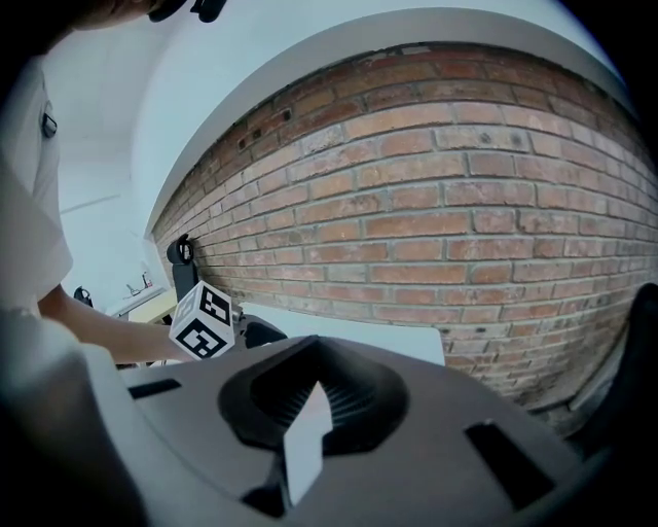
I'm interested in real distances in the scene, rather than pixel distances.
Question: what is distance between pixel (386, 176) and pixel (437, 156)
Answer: Best guess: 11.4 centimeters.

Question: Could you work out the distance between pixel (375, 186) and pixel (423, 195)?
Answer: They're about 10.1 centimeters apart.

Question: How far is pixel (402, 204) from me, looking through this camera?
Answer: Close to 30.0 centimeters.

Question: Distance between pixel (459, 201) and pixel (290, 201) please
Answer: roughly 40.4 centimeters

